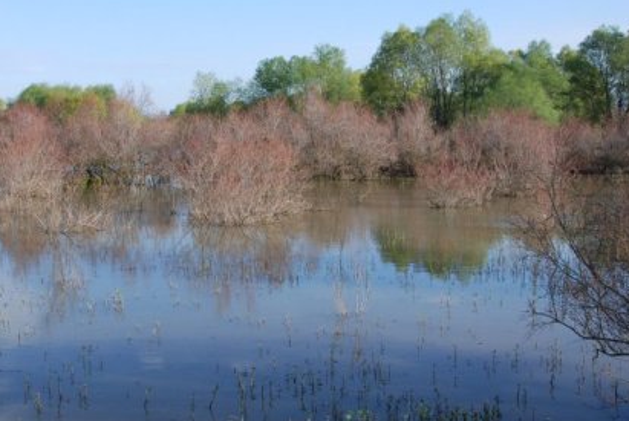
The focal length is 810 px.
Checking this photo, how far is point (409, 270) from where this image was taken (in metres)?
15.0

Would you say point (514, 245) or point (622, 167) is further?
point (622, 167)

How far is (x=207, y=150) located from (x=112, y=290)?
41.5 ft

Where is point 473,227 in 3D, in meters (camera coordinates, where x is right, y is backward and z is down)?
(4.04, -20.86, 0.42)

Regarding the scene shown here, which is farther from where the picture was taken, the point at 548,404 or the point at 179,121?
the point at 179,121

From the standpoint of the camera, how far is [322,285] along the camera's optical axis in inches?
538

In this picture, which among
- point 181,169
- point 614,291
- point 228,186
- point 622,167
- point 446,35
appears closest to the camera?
point 614,291

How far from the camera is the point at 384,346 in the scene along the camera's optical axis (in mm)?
10065

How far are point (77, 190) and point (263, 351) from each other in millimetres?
23003

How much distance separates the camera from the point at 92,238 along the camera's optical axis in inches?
749

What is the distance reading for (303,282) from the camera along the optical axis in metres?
13.9

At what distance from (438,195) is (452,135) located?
1325 centimetres

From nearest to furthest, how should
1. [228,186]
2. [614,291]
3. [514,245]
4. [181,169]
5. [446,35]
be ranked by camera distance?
[614,291] → [514,245] → [228,186] → [181,169] → [446,35]

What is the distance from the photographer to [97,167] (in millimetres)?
35609

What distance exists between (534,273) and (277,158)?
40.4ft

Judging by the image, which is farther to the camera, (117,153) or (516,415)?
(117,153)

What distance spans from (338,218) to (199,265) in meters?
8.17

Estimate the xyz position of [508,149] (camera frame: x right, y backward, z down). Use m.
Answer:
(7.70, -32.50, -2.44)

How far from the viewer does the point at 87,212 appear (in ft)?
74.4

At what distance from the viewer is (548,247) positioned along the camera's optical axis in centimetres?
825

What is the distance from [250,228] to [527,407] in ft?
44.1

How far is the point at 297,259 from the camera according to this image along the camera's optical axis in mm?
16219

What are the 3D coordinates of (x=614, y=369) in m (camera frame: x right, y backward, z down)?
(3.34, -9.33, 1.77)
